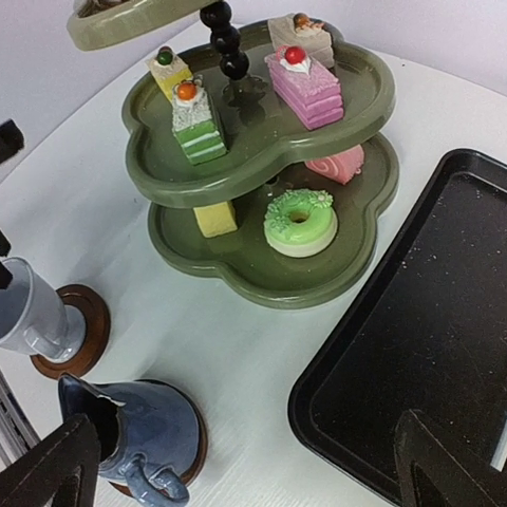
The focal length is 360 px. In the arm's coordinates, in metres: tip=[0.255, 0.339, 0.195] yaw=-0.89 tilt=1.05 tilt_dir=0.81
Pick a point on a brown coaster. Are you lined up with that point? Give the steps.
Brown coaster: pixel (79, 296)
Where the gripper would land if lowered vertically: (302, 451)
Offset right in the picture ≈ -0.231 m
Offset up in the picture ≈ 0.157 m
Picture right, in the arm's axes = (cos(yaw), sin(yaw)) = (cos(-0.89), sin(-0.89)) = (0.629, -0.777)
Picture up, in the arm's axes = (-sin(yaw), cos(yaw)) = (0.777, 0.629)
Move = offset right * picture right + offset up * picture up = -0.231 * (0.629, -0.777) + 0.157 * (0.777, 0.629) = (-0.023, 0.278) m
New position = tip + move = (0.255, 0.339) + (-0.023, 0.278) = (0.232, 0.617) m
Length of the move = sqrt((-0.023)^2 + 0.278^2) = 0.279 m
Lined up (within 0.02 m)? 0.279 >= 0.02, so no
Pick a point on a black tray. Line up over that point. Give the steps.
Black tray: pixel (429, 340)
Where the gripper would land if lowered vertically: (302, 451)
Offset right in the picture ≈ 0.115 m
Offset up in the picture ≈ 0.080 m
Picture right, in the arm's axes = (cos(yaw), sin(yaw)) = (cos(-0.89), sin(-0.89)) = (0.629, -0.777)
Picture up, in the arm's axes = (-sin(yaw), cos(yaw)) = (0.777, 0.629)
Move = offset right * picture right + offset up * picture up = 0.115 * (0.629, -0.777) + 0.080 * (0.777, 0.629) = (0.134, -0.039) m
New position = tip + move = (0.255, 0.339) + (0.134, -0.039) = (0.389, 0.300) m
Length of the move = sqrt(0.134^2 + (-0.039)^2) = 0.140 m
Already lined up (within 0.02 m)? 0.140 >= 0.02, so no
